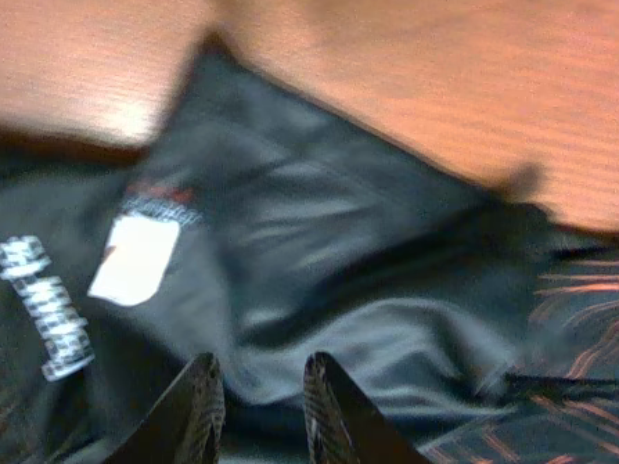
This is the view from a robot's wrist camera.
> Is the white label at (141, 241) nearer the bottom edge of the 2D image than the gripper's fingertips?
No.
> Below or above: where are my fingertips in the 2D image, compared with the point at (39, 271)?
In the 2D image, the fingertips are below the point at (39, 271).
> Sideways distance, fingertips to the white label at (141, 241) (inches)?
For the white label at (141, 241): 1.9 inches to the left.
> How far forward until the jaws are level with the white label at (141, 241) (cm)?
About 8.5 centimeters, forward only.
